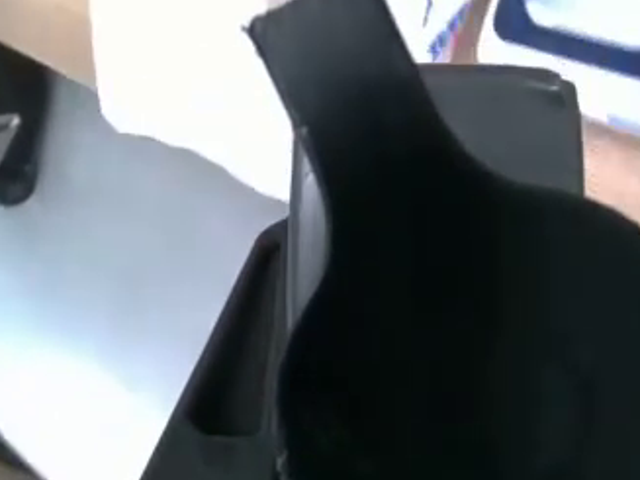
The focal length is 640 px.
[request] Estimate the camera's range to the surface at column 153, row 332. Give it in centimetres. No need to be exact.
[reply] 162
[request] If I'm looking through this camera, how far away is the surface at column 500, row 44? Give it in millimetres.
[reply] 279
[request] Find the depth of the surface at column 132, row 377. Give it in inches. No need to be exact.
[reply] 65
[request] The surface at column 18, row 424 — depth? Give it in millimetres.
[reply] 1950
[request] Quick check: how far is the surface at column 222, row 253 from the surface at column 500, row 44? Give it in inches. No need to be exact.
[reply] 50
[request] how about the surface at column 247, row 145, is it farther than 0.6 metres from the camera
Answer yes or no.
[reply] No.
